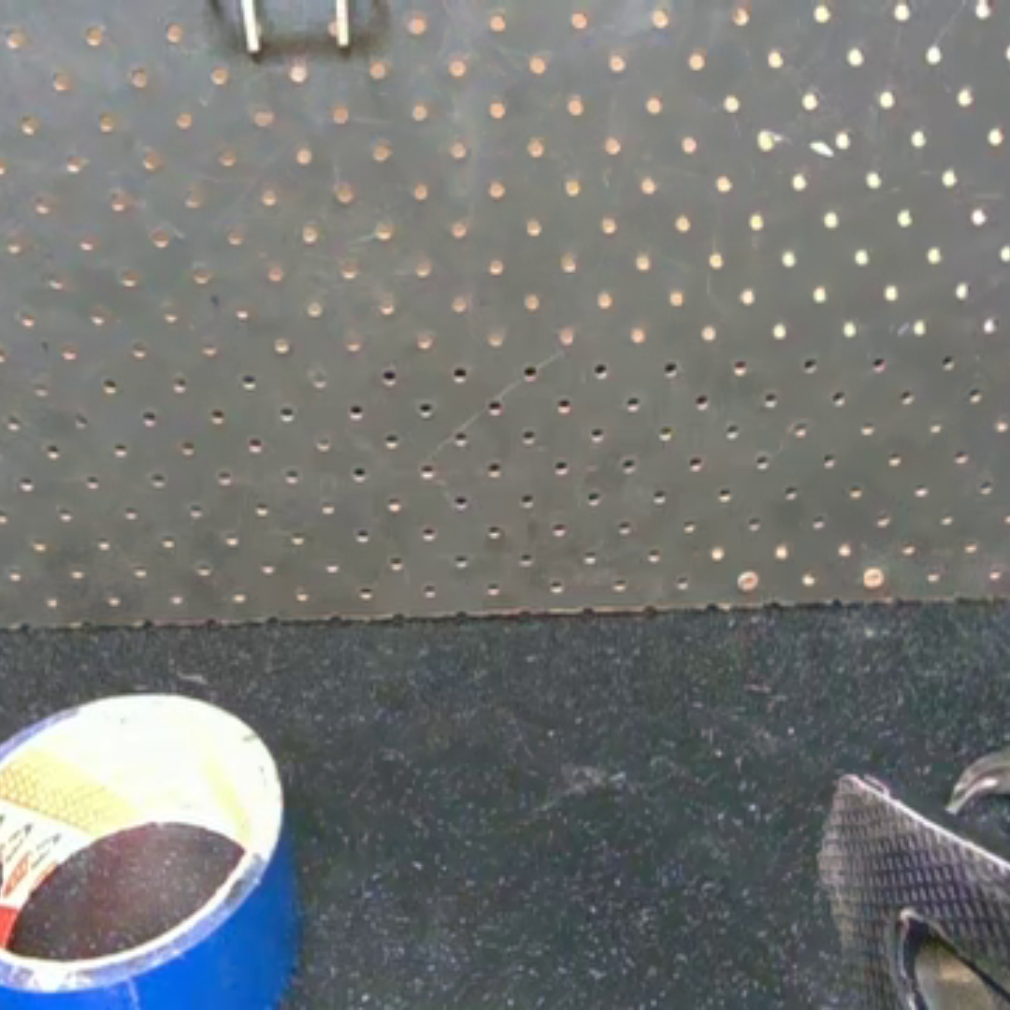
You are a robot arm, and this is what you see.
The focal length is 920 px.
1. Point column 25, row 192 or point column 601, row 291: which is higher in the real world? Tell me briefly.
It's point column 25, row 192.
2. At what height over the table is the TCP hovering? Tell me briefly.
I'd estimate 15.7cm.
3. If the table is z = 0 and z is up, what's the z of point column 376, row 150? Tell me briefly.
Its height is 18.3cm.
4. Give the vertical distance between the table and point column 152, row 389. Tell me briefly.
Its height is 10.2cm.
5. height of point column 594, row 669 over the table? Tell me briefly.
Its height is 0.0cm.
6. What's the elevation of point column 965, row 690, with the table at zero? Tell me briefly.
Its height is 0.0cm.
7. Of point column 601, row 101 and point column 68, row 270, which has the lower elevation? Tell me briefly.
Point column 68, row 270 is lower.
